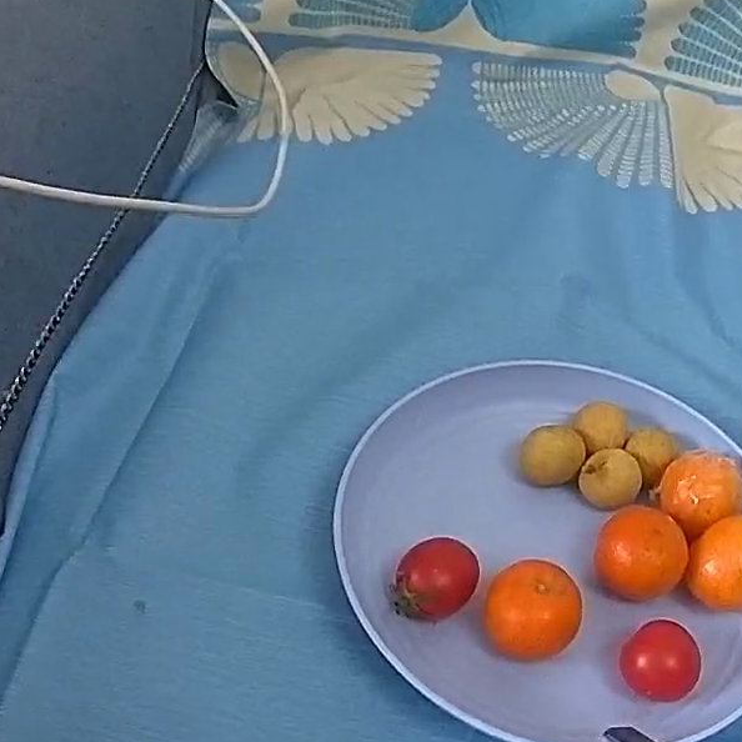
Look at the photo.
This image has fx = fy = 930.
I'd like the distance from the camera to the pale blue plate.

390 millimeters

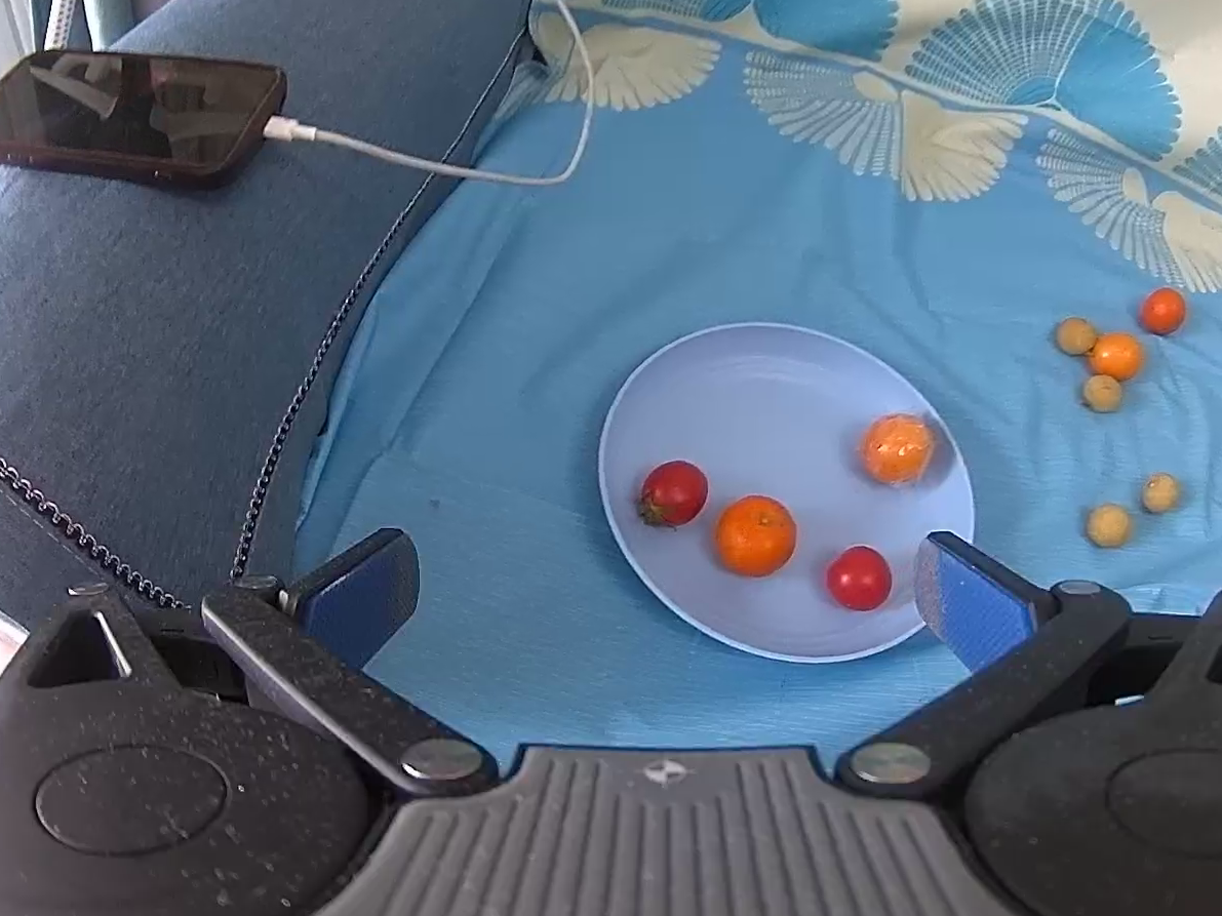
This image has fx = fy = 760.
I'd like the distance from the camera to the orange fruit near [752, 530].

334 millimeters

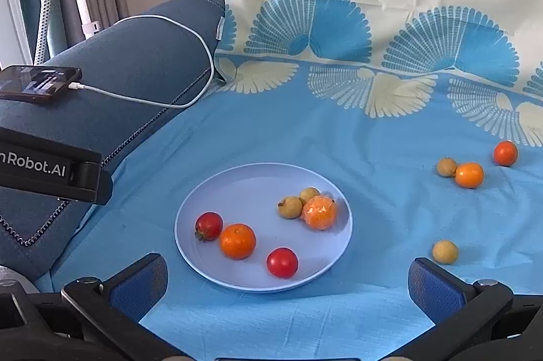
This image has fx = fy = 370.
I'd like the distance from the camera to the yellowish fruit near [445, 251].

358 millimeters

